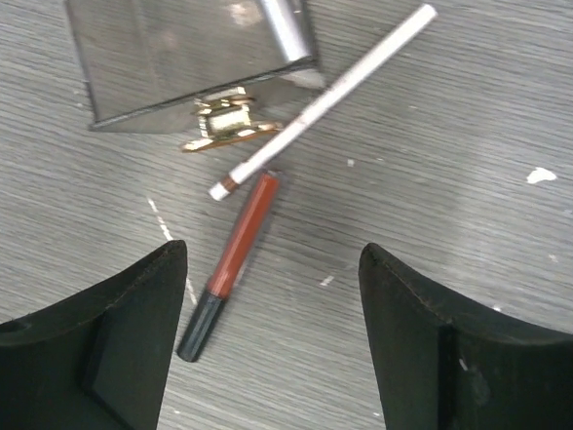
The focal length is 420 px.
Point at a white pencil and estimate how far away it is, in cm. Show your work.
Pixel: (413, 24)
Edge pixels: (213, 198), (433, 8)
Apparent size = sqrt((433 - 213)**2 + (198 - 8)**2) = 291 px
Physical size ~ 13.1 cm
Depth = focal length * physical size / apparent size = 420 * 13.1 / 291 = 18.9 cm
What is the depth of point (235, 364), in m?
0.216
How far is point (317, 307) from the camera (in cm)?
20.6
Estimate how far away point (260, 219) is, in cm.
20.1
